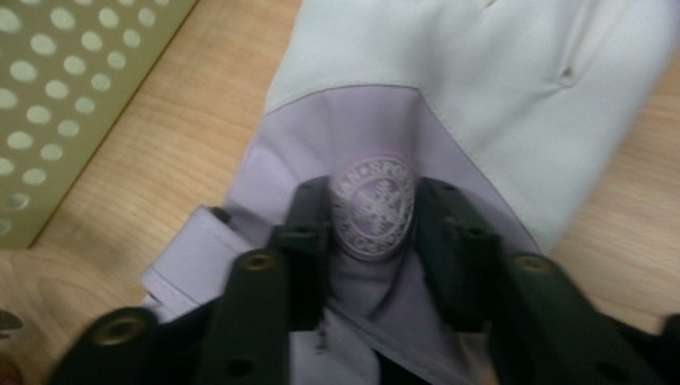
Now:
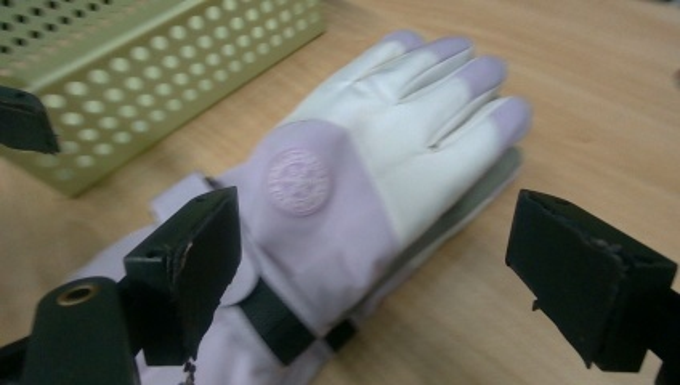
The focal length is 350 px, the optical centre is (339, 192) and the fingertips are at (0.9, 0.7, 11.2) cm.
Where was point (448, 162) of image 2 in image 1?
[599, 95]
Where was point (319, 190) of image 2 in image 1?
[404, 205]
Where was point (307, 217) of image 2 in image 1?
[397, 256]
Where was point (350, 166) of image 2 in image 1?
[431, 147]
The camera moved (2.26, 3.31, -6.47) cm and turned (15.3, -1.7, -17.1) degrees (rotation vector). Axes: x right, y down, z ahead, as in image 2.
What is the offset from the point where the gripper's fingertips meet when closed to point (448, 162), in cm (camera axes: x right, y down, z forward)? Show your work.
Match in image 1: (599, 95)
Lens distortion: small
Corrected for the turn = (599, 95) rotated by (-15.3, 1.7, 17.1) degrees = (617, 271)
Shift in x = 617 - 448 = 169 px
Pixels from centre = 617 - 339 = 278 px
Depth = (focal length * move right - pixels from centre * move ahead) / shift = (350 * 2.26 - 278 * (-6.47)) / 169 = (791 - (-1798.66)) / 169 = 2589.66 / 169 = 15.3 cm
Right of the camera = (x - centre x) * depth / focal length = (448 - 339) * 15.3 / 350 = 4.8 cm
Down from the camera = (y - centre y) * depth / focal length = (162 - 192) * 15.3 / 350 = -1.3 cm
From the fingertips = (right, down, depth) - fingertips = (4.8, -1.3, 15.3) - (0.9, 0.7, 11.2) = (3.9, -2.0, 4.1) cm
Is that point where the fingertips would close? no
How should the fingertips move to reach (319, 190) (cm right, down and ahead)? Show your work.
Match in image 1: (404, 205)
Lens distortion: small
Corrected for the turn = (404, 205) rotated by (-15.3, 1.7, 17.1) degrees = (397, 323)
Shift in y = 323 - 190 = 133 px
Pixels from centre = 323 - 192 = 131 px
Depth = (focal length * move down - pixels from centre * move ahead) / shift = (350 * 3.31 - 131 * (-6.47)) / 133 = (1158.5 - (-847.57)) / 133 = 2006.07 / 133 = 15.1 cm
Right of the camera = (x - centre x) * depth / focal length = (319 - 339) * 15.1 / 350 = -0.9 cm
Down from the camera = (y - centre y) * depth / focal length = (190 - 192) * 15.1 / 350 = -0.1 cm
From the fingertips = (right, down, depth) - fingertips = (-0.9, -0.1, 15.1) - (0.9, 0.7, 11.2) = (-1.8, -0.8, 3.9) cm
Is that point where the fingertips would close? no
